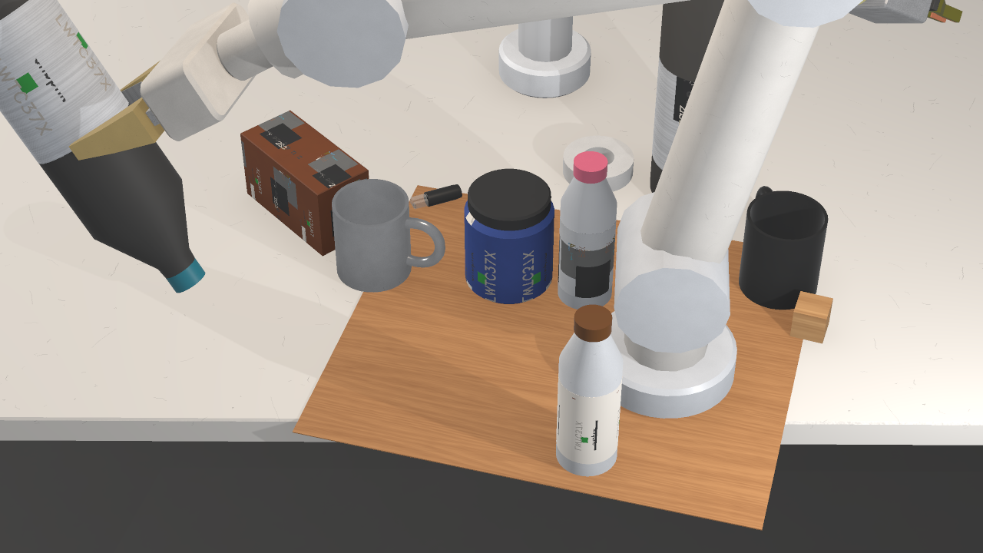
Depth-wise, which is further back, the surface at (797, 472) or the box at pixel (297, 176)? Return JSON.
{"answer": "surface at (797, 472)"}
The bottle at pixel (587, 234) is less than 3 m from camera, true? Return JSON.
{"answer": true}
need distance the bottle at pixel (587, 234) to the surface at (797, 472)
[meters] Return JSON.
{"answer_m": 1.25}
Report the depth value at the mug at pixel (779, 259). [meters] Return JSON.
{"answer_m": 1.58}
